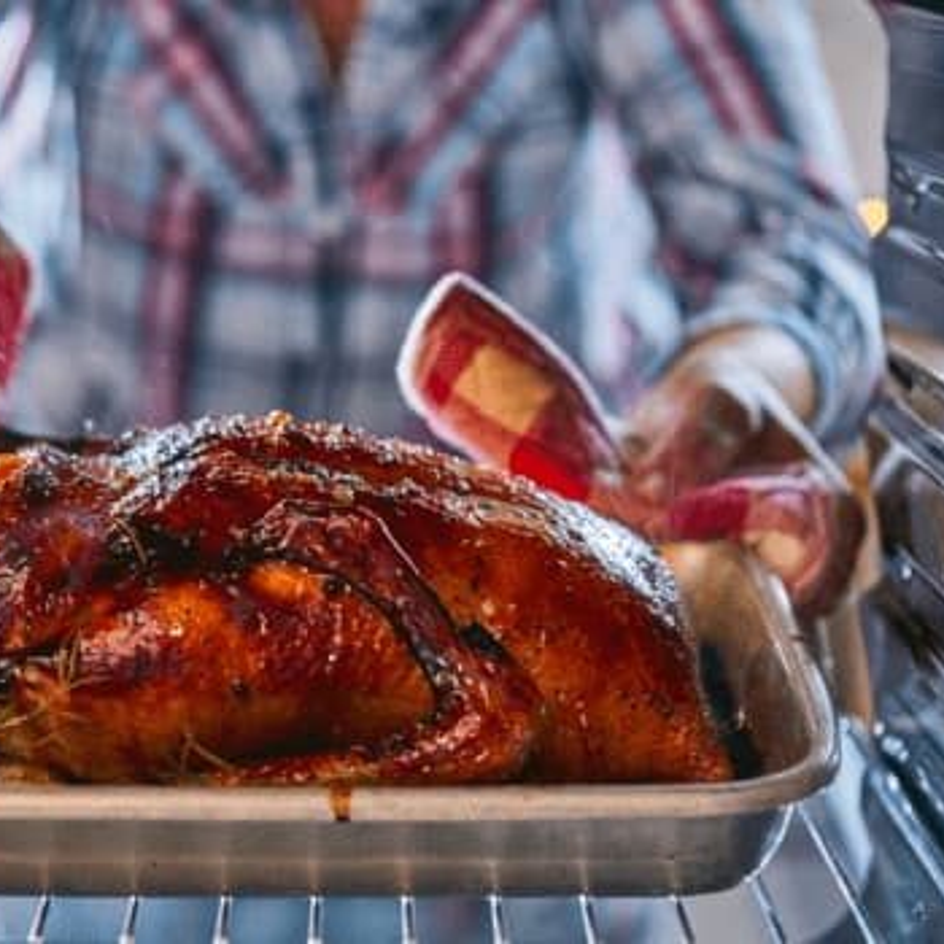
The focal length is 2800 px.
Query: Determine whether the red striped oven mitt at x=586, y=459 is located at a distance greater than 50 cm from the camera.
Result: Yes
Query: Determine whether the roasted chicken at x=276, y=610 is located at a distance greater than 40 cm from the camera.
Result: Yes
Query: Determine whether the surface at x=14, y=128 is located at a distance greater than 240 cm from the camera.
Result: No
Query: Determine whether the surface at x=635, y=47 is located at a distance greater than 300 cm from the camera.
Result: No
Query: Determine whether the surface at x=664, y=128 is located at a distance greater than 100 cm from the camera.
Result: Yes
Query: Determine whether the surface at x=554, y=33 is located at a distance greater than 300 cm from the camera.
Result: No
